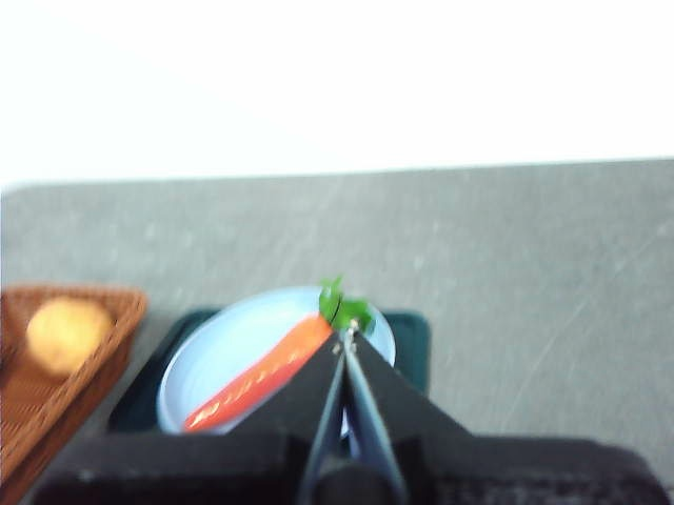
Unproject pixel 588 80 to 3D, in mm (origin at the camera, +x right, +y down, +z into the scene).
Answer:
(334, -235, 657)

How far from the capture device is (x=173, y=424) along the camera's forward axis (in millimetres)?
364

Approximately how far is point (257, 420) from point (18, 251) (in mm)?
774

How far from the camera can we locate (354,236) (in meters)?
0.622

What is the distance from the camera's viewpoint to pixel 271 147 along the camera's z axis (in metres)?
0.809

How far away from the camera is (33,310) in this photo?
48.6 centimetres

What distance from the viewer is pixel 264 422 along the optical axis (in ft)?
0.267

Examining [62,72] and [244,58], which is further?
[62,72]

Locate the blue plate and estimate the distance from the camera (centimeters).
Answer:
(211, 363), 43.5 centimeters

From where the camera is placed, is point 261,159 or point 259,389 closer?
point 259,389

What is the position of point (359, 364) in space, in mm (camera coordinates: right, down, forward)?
(3, 25, 106)

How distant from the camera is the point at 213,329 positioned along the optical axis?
0.455m

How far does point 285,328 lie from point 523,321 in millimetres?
227

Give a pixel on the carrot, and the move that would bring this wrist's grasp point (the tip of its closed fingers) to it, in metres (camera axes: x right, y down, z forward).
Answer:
[264,371], offset (-0.067, 0.069, 0.266)

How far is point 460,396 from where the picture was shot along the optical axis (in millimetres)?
389

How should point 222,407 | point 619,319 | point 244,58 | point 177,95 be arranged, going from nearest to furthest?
point 222,407 < point 619,319 < point 244,58 < point 177,95

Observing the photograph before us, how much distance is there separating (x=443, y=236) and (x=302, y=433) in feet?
1.759

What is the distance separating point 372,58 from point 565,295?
1.424 ft

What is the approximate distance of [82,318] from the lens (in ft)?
1.402
